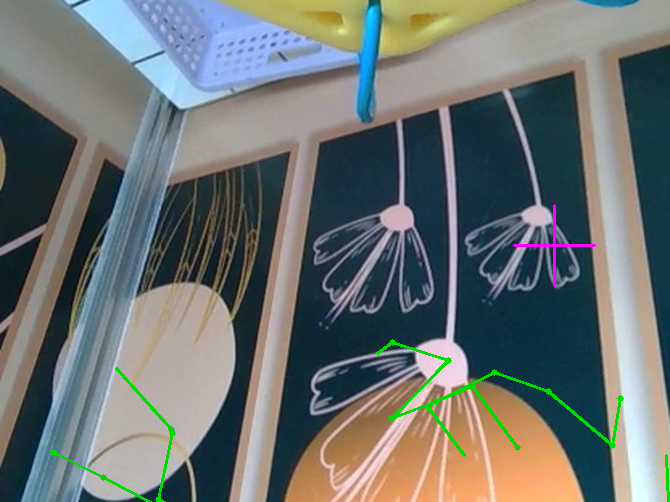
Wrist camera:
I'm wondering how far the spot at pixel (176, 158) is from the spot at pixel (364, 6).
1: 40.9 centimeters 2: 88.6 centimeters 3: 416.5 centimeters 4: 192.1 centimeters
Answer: 2
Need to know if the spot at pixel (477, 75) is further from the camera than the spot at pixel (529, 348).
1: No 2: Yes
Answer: 2
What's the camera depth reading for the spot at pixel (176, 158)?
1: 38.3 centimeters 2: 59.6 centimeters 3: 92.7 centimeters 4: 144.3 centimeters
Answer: 3
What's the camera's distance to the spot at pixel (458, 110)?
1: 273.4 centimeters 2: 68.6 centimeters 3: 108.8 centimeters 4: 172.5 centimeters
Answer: 2
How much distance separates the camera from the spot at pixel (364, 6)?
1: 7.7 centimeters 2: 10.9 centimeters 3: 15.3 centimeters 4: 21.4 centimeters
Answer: 1
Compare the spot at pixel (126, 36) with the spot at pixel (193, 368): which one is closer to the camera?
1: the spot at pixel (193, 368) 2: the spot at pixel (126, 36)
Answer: 1
